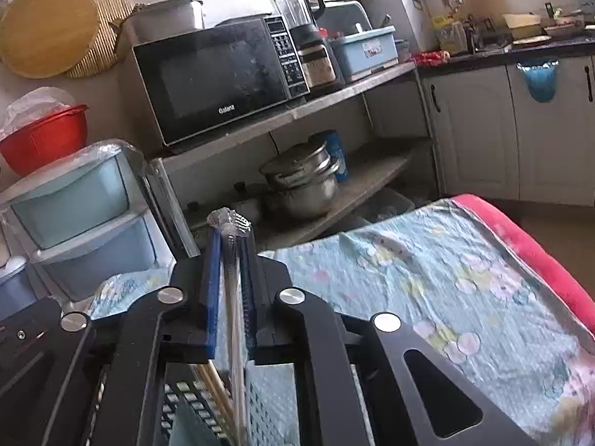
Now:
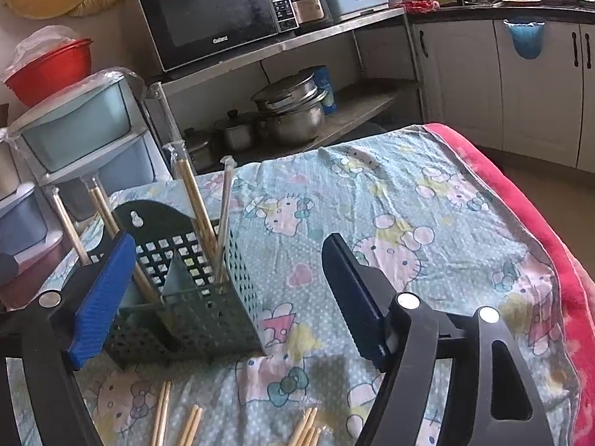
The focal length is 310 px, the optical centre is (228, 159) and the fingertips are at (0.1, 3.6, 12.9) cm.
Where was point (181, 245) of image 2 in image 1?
[187, 392]
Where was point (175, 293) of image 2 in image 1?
out of view
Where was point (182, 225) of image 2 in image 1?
[186, 372]
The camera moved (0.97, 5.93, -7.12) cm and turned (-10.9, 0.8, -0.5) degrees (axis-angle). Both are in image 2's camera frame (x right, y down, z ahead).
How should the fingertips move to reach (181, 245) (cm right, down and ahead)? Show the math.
Same point in image 1: (187, 392)
Lens distortion: too large to triangulate
Depth ~ 29.4 cm
Right of the camera ~ -4.6 cm
Down from the camera ~ 8.5 cm
From the fingertips = (right, down, depth) - fingertips = (-4.6, 8.5, 29.4) - (0.1, 3.6, 12.9) = (-4.7, 4.9, 16.5) cm
Between the fingers? no
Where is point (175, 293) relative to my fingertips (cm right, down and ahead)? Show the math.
Same point in image 1: out of view, so can't triangulate
Depth ~ 22.9 cm
Right of the camera ~ -4.3 cm
Down from the camera ~ 10.7 cm
From the fingertips = (right, down, depth) - fingertips = (-4.3, 10.7, 22.9) - (0.1, 3.6, 12.9) = (-4.4, 7.1, 10.0) cm
Between the fingers? no
